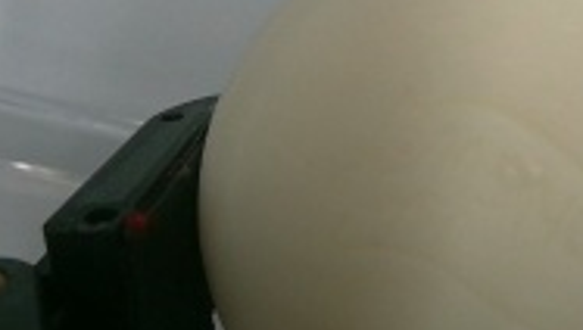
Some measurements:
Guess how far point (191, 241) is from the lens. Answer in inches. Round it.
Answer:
3 inches
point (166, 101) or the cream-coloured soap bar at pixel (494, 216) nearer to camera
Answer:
the cream-coloured soap bar at pixel (494, 216)
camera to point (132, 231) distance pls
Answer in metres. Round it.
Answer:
0.07 metres
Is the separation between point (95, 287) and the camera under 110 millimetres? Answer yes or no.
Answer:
yes
